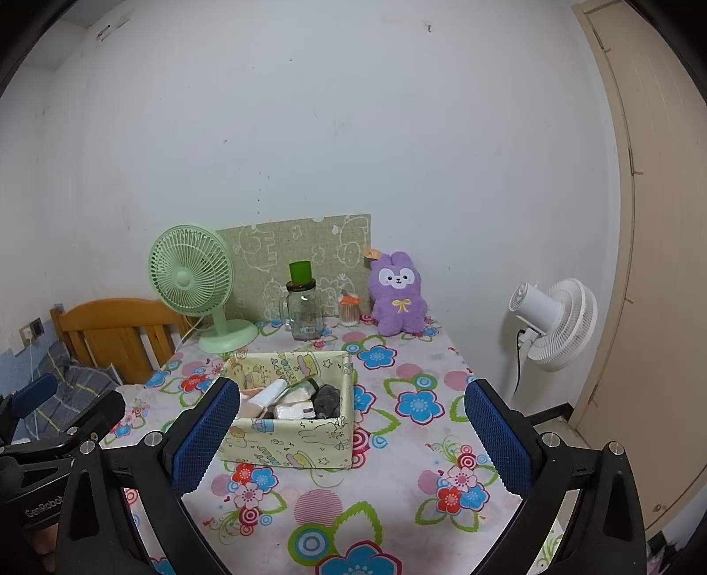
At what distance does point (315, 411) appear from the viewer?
0.358 metres

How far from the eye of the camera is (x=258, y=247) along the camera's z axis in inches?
28.11

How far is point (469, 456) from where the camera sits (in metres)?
0.301

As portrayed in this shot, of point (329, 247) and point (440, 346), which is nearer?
point (440, 346)

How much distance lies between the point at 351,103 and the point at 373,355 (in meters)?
0.644

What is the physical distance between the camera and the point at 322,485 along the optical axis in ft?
0.933

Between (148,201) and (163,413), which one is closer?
(163,413)

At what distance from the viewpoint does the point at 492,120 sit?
596mm

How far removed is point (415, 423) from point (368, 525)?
0.180 m

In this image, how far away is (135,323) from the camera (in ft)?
2.418

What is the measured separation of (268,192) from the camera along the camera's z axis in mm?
662

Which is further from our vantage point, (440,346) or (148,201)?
(148,201)

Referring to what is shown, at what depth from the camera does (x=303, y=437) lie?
281 mm

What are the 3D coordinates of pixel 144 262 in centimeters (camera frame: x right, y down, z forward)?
(-67.9, -13.5, 69.6)

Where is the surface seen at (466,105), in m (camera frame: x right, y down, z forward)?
(0.333, -0.571, 0.583)

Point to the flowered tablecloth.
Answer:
(411, 447)

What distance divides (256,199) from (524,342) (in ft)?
2.813

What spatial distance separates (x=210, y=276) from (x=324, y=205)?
13.55 inches
